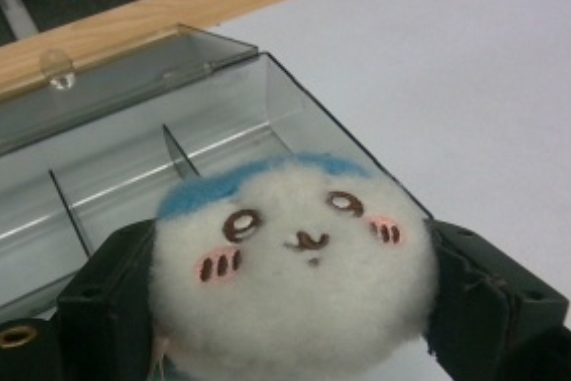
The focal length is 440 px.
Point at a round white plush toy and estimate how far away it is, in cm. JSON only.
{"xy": [293, 279], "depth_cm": 6.9}
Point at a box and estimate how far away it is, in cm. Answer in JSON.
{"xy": [45, 162], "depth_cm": 20.7}
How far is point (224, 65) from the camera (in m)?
0.22
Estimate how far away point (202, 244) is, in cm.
7.7
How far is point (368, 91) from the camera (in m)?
0.27
